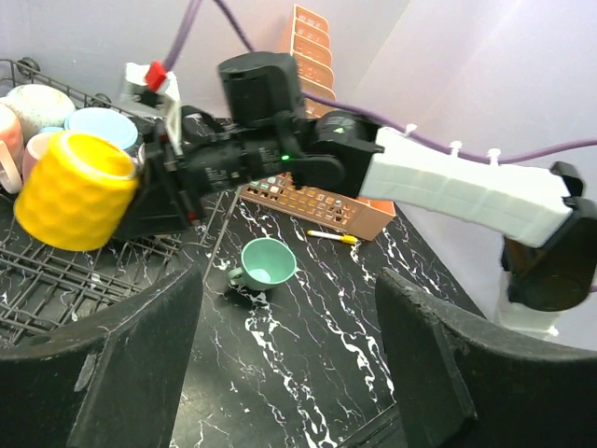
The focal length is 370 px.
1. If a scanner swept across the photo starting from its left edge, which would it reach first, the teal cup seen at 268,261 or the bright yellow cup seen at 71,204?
The bright yellow cup
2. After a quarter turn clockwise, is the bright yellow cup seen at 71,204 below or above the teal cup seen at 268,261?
Above
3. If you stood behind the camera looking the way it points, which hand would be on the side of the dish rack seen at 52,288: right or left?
Left
